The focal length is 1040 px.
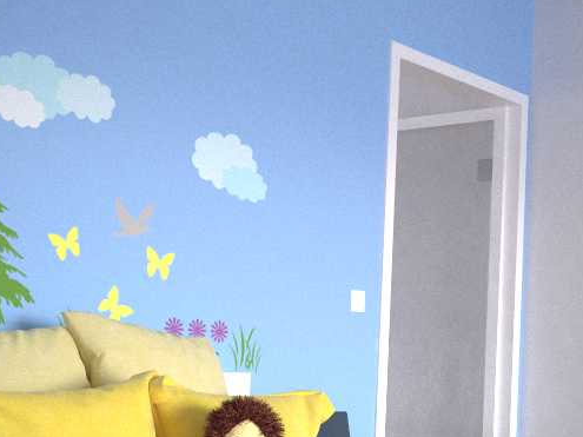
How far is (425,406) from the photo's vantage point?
4.97 meters

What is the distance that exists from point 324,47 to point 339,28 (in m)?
0.12

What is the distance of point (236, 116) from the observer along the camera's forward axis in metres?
3.56

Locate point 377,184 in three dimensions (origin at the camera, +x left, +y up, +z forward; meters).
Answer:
(-0.34, 0.13, 4.09)

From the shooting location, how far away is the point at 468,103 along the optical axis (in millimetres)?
5201

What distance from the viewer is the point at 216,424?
239 cm

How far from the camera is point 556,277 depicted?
473cm

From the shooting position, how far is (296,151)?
3.76 m

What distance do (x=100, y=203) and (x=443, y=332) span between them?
2322mm

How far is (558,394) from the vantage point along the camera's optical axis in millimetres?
4638

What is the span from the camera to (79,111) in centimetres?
310

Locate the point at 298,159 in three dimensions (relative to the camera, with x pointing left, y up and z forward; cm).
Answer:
(-3, 21, 377)

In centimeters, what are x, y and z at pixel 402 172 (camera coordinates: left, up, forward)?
(-55, 23, 524)

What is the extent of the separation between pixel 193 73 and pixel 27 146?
2.23 feet

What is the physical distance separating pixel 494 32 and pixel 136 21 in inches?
80.0

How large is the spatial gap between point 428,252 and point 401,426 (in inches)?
34.1

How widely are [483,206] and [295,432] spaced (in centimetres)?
251

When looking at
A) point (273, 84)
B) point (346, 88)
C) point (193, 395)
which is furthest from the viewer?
point (346, 88)

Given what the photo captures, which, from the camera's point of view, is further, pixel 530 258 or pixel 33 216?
pixel 530 258

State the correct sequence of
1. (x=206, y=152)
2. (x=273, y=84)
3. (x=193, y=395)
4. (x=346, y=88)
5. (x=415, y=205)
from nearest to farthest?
(x=193, y=395), (x=206, y=152), (x=273, y=84), (x=346, y=88), (x=415, y=205)

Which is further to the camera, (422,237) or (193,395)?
(422,237)

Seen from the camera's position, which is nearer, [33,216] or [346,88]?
[33,216]

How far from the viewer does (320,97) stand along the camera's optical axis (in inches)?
152
